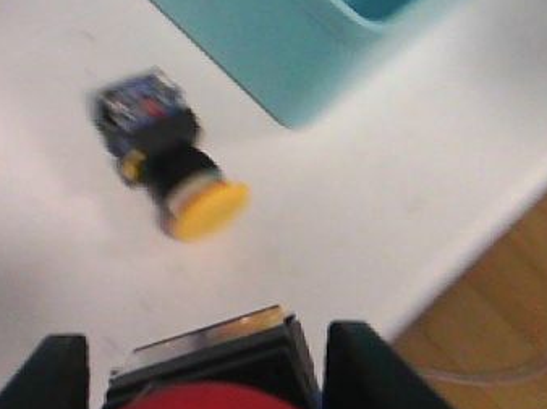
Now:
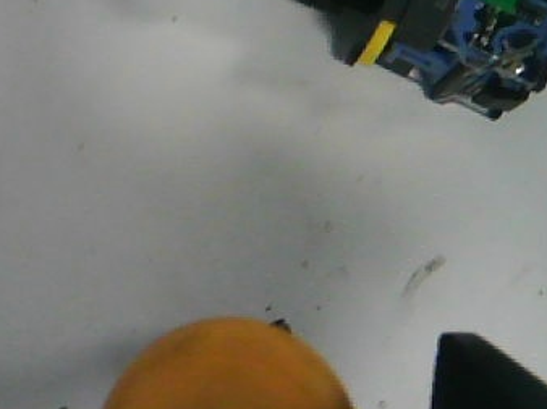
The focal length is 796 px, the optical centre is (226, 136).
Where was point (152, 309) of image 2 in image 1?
out of view
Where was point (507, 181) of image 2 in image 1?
out of view
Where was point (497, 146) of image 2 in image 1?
out of view
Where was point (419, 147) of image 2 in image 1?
out of view
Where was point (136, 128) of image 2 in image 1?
out of view
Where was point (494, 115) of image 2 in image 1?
out of view
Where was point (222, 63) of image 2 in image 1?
out of view
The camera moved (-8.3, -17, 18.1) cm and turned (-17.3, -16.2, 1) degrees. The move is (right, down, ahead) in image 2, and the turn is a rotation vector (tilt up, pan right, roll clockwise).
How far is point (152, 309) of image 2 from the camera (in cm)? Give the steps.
Same point in image 1: out of view, so can't triangulate
Depth ≈ 20.1 cm
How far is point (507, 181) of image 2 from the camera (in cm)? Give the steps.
Same point in image 1: out of view, so can't triangulate
Depth ≈ 20.8 cm
